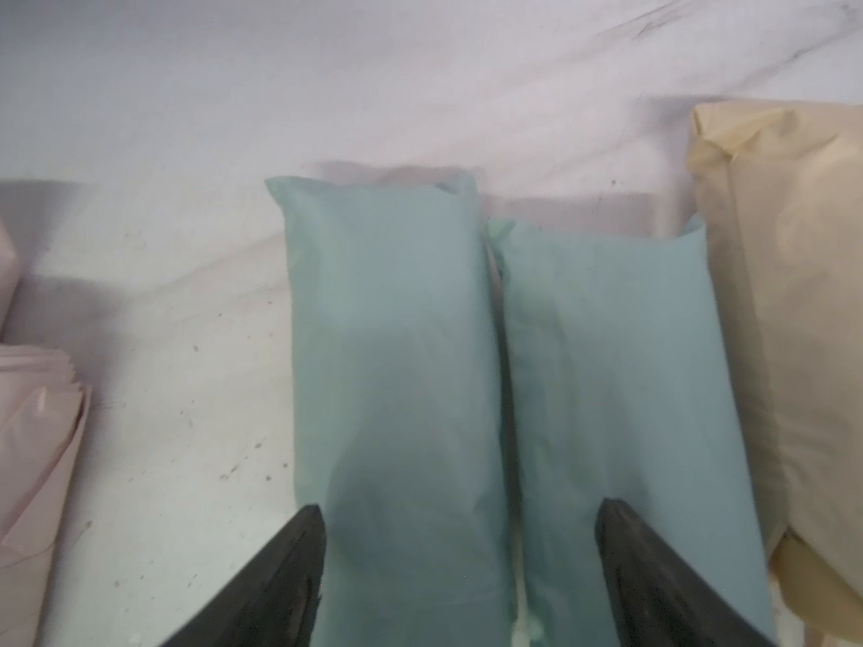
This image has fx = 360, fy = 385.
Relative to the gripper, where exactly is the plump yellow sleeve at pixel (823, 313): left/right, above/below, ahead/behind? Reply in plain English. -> Shift 11.4 centimetres to the right, 3.8 centimetres up and 4.2 centimetres forward.
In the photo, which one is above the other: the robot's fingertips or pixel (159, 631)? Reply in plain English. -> In the photo, the robot's fingertips are above pixel (159, 631).
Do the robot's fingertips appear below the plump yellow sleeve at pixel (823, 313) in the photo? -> Yes.
